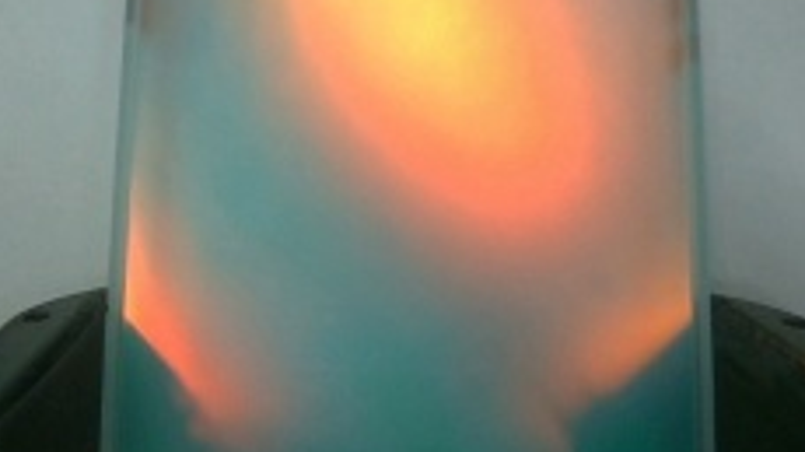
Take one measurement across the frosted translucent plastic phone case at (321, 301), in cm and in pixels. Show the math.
Real span ≈ 6.6 cm
Edge pixels: (117, 301), (691, 301)
Span in the image = 691 - 117 = 574 px
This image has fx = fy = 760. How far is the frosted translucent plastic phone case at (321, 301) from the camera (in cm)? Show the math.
Depth = focal length · real span / span in the image = 760 · 6.6 / 574 = 8.7 cm
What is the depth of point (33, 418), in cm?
6.9
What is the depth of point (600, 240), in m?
0.087
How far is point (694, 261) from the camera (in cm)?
8.8
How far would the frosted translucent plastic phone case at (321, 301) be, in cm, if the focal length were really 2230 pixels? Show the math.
Depth = focal length · real span / span in the image = 2230 · 6.6 / 574 = 25.6 cm
